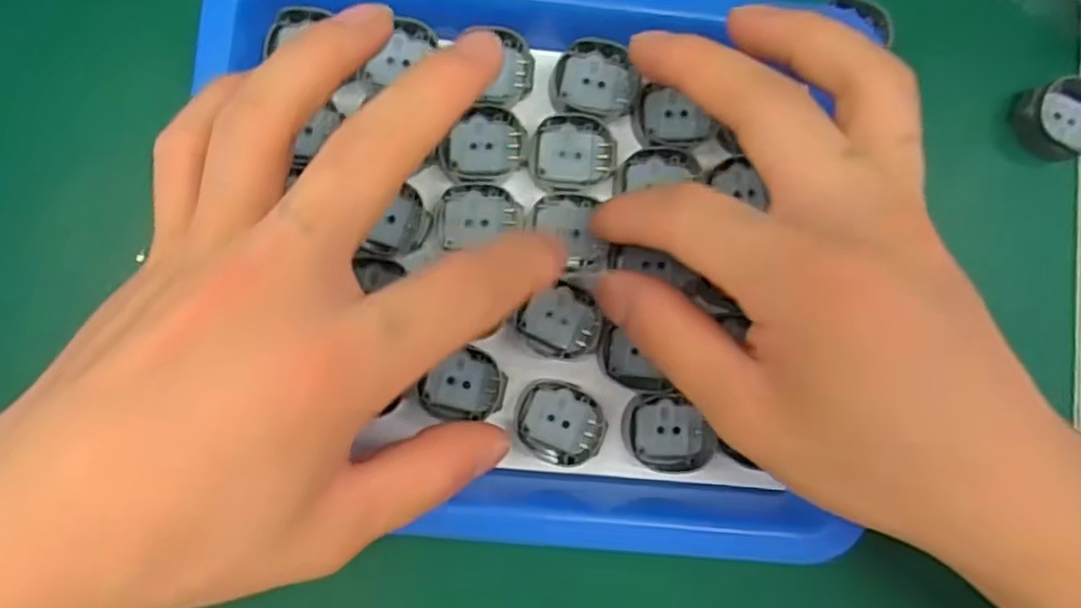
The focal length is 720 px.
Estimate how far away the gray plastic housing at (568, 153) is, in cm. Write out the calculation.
Opposite edges: (532, 153), (616, 152)
Actual size ≈ 2.8 cm
Size in the image = √((616 - 532)² + (153 - 152)²) = 84 px
Depth = focal length · actual size / size in the image = 720 · 2.8 / 84 = 24.0 cm
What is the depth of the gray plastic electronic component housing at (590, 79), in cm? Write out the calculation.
Opposite edges: (552, 80), (639, 80)
Actual size ≈ 2.9 cm
Size in the image = 639 - 552 = 87 px
Depth = focal length · actual size / size in the image = 720 · 2.9 / 87 = 24.0 cm
